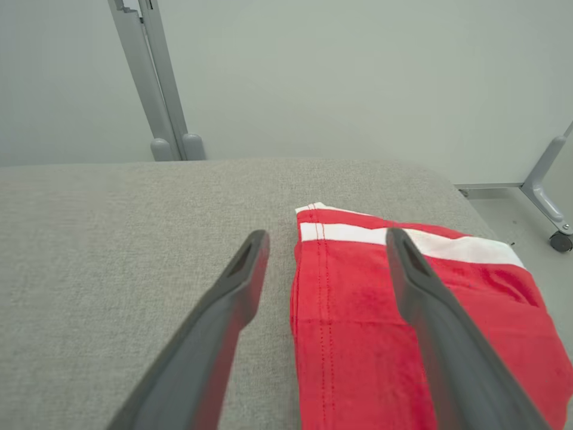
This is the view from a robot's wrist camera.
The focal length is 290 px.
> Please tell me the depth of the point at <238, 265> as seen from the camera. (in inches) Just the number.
3.6
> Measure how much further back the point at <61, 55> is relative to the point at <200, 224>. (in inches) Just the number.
10.6
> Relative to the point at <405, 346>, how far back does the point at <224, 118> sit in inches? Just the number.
18.7
